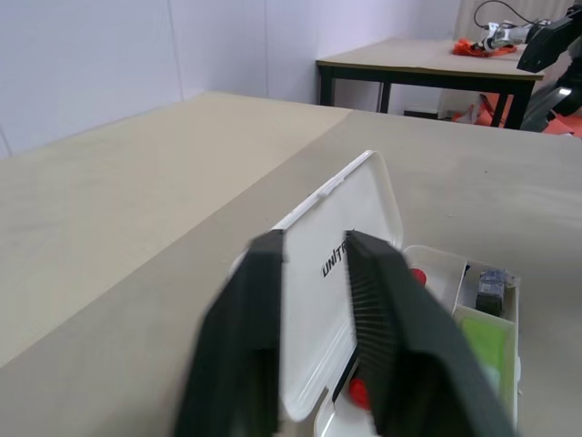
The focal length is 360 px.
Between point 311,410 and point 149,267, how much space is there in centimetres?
19.5

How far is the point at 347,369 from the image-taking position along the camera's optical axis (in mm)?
215

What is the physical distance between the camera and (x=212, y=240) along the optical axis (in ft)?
1.130

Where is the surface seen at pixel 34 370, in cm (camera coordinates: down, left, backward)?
(9.5, 16.1, -22.3)

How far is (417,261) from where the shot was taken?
295 millimetres

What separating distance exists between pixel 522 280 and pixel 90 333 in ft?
1.079

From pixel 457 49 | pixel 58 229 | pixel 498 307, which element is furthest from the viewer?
pixel 457 49

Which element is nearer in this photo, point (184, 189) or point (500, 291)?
point (500, 291)

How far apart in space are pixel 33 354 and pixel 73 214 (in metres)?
0.200

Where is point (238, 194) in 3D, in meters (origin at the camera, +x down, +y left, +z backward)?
(-0.030, 0.060, -0.421)

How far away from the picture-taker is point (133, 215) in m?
0.390

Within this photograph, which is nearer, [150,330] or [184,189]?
[150,330]

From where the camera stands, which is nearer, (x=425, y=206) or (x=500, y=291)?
(x=500, y=291)

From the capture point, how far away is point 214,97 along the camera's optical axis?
0.856m

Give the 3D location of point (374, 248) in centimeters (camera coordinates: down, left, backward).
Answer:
(0.7, -1.9, -8.3)

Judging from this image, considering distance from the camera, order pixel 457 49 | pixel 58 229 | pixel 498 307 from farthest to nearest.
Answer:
pixel 457 49
pixel 58 229
pixel 498 307

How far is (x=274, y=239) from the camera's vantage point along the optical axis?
90 mm

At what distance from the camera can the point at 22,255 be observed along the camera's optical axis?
330mm

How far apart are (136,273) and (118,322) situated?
57 mm

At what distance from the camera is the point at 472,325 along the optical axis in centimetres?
23.5

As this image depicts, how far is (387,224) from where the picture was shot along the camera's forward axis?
289mm

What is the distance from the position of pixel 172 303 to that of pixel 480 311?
0.222m

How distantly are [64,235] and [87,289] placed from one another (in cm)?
10.3
